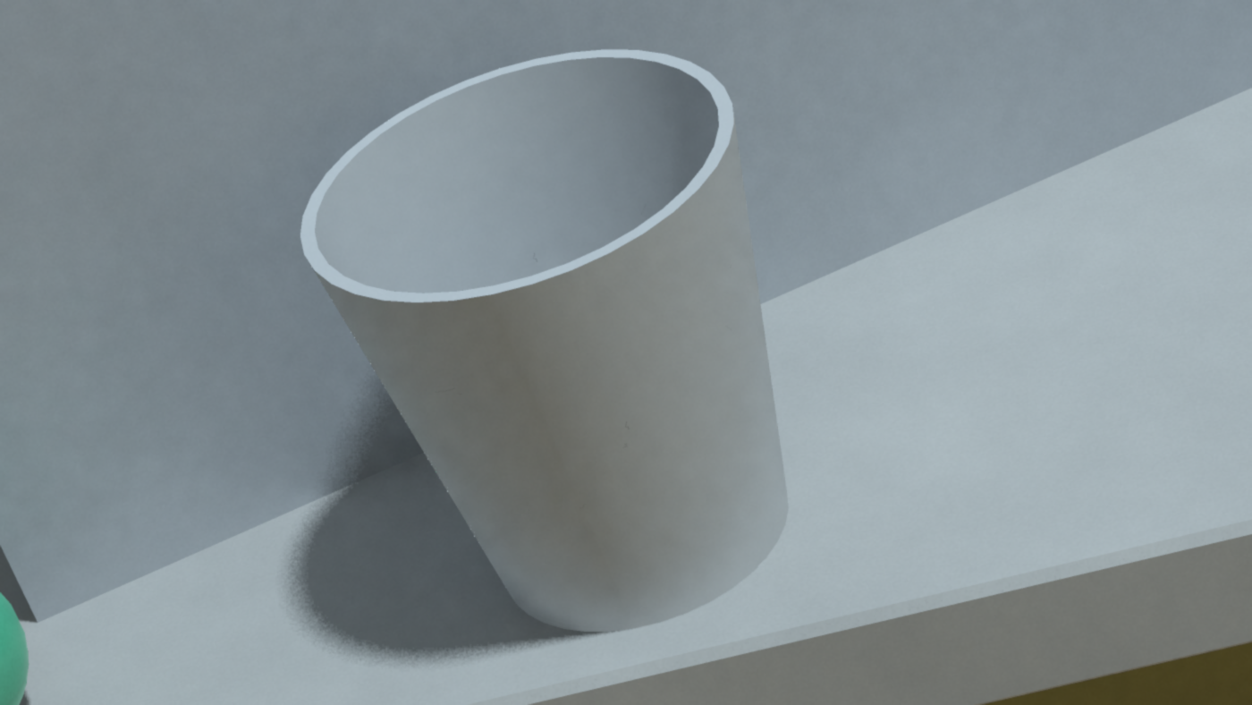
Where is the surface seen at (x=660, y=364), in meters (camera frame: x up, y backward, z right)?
(-0.002, -0.664, 0.007)

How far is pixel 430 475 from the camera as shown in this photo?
77.1 centimetres

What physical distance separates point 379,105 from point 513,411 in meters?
0.103

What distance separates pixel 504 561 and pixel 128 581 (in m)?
0.110

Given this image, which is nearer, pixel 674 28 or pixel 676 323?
pixel 676 323

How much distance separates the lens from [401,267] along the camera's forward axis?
2.342 ft

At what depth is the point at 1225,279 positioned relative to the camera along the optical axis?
0.745 metres

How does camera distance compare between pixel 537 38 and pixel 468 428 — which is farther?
pixel 537 38

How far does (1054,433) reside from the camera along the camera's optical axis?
71.7 cm

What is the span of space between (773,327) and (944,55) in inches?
2.86

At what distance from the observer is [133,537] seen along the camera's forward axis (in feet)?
2.513

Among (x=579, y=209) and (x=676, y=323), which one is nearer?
(x=676, y=323)

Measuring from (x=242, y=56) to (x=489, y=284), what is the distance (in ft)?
0.232

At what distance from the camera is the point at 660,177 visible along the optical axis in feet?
2.349

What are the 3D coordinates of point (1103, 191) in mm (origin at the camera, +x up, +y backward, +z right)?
(37, -789, 109)

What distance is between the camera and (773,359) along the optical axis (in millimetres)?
771

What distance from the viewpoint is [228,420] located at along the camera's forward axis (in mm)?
760
